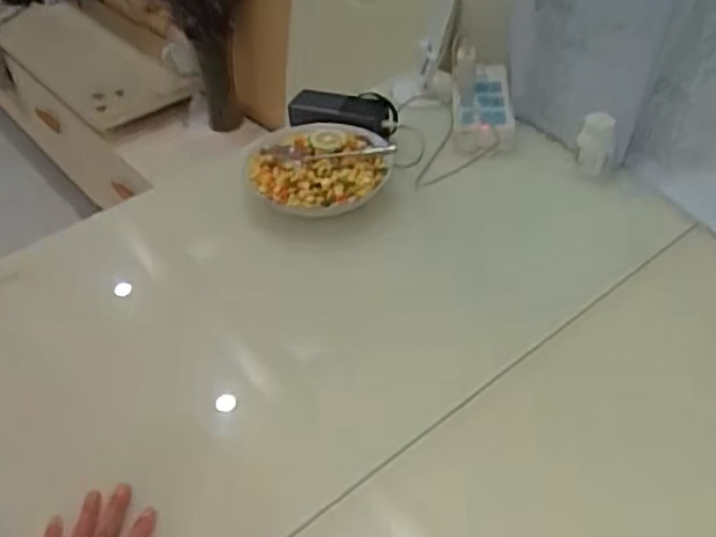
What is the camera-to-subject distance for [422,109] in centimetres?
106.1

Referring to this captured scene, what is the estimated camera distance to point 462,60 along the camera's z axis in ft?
3.317

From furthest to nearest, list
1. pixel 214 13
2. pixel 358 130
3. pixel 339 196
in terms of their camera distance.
pixel 214 13 → pixel 358 130 → pixel 339 196

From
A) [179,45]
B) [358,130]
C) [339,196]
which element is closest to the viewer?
[339,196]

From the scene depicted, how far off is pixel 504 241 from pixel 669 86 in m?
0.285

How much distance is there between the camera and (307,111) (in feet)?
3.306

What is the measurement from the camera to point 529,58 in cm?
90.6

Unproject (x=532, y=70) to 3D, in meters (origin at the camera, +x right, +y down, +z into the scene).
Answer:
(0.221, -0.252, 0.912)

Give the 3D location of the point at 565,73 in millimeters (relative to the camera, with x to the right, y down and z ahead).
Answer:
(253, -239, 880)

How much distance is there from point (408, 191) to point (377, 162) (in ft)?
0.184

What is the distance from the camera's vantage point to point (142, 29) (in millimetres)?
2614

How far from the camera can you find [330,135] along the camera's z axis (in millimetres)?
904

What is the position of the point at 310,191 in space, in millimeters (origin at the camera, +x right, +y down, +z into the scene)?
(-56, -90, 835)

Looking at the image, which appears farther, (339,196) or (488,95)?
(488,95)

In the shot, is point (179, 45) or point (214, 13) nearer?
point (214, 13)

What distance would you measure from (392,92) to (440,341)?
42.3cm

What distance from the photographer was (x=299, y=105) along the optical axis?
39.92 inches

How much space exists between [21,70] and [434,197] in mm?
2254

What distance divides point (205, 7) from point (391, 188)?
1.619 m

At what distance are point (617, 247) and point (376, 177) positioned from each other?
1.075ft

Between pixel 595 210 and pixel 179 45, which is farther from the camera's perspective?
pixel 179 45

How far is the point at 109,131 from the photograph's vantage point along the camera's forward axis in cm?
209.4

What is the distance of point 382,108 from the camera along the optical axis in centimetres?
97.1
